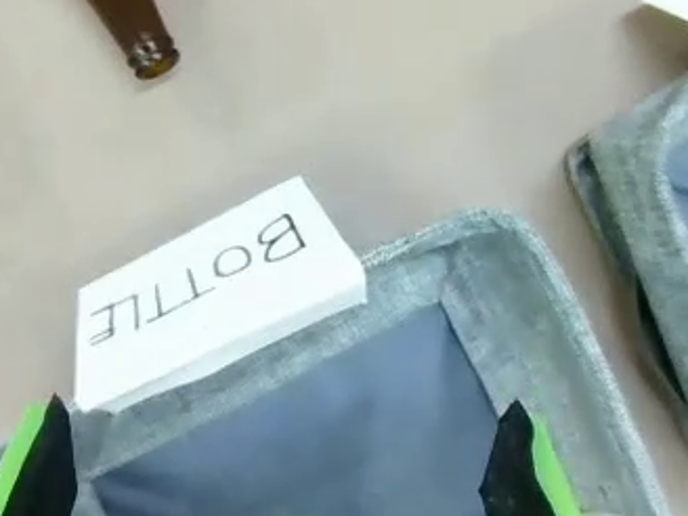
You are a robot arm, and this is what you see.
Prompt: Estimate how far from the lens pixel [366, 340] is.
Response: 398 millimetres.

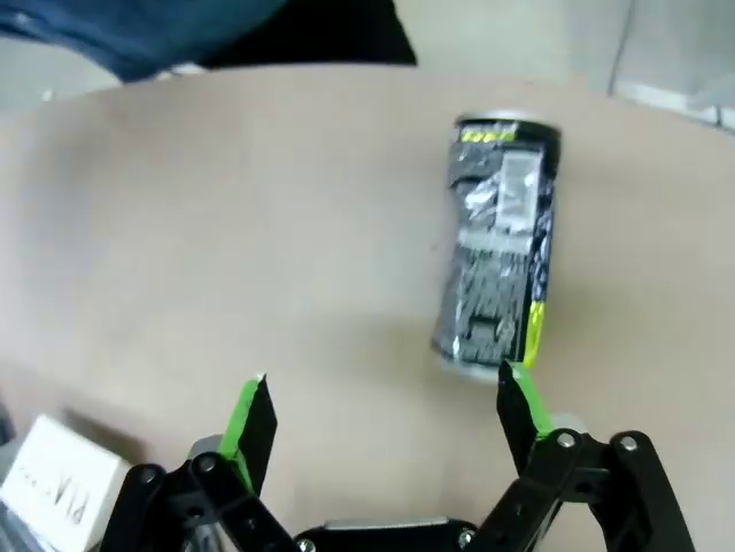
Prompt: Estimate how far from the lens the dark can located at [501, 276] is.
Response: 170 millimetres.

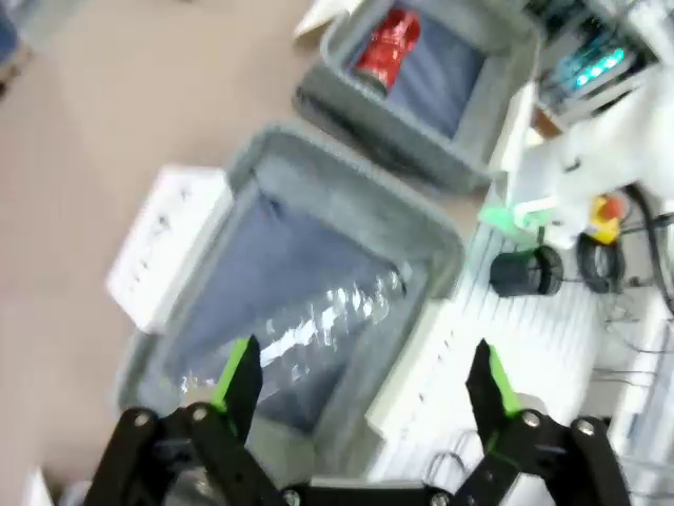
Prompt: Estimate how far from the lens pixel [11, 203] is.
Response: 304 millimetres.

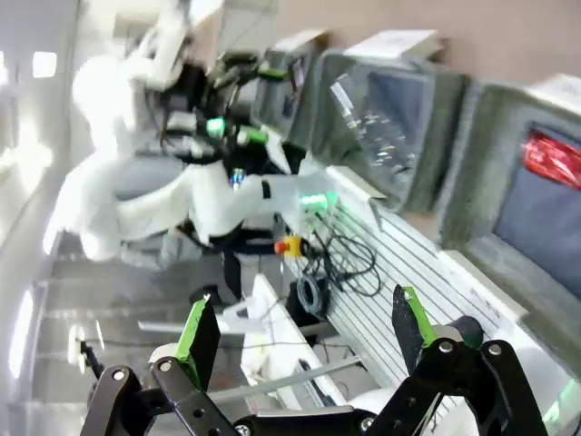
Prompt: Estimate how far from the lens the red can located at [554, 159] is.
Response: 276 millimetres.

